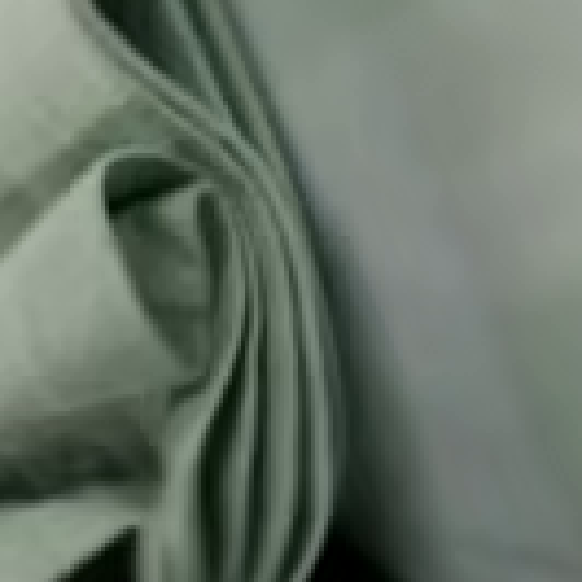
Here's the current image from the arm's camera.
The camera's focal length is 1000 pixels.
How far does the camera sit from the spot at pixel (536, 111)?
1. 12.4 cm
2. 4.2 cm
3. 7.2 cm
1. 12.4 cm
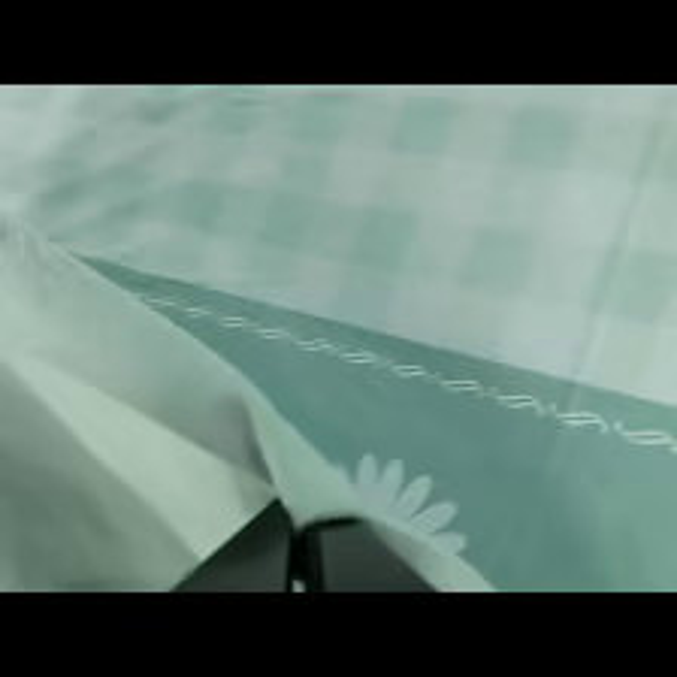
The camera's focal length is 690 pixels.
How far does the camera sit from the spot at pixel (176, 158)?
1. 54.8 cm
2. 36.1 cm
1. 54.8 cm
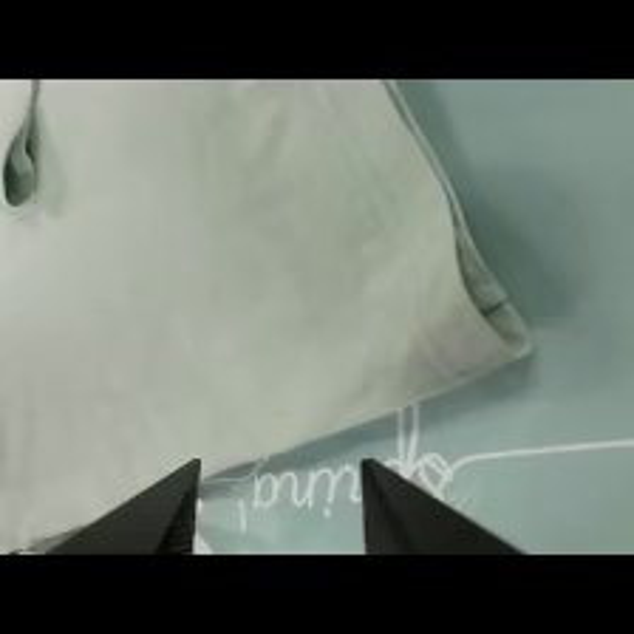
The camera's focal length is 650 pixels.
How far does the camera sit from the spot at pixel (309, 100)?
1. 59.8 cm
2. 35.9 cm
3. 21.6 cm
3. 21.6 cm
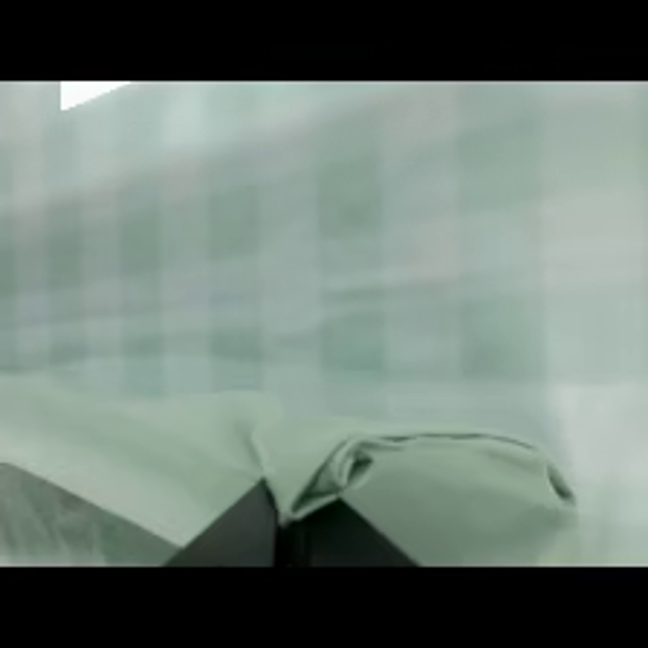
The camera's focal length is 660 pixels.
How far does the camera sit from the spot at pixel (626, 415)?
1. 63.2 cm
2. 19.2 cm
3. 28.6 cm
4. 42.5 cm
3. 28.6 cm
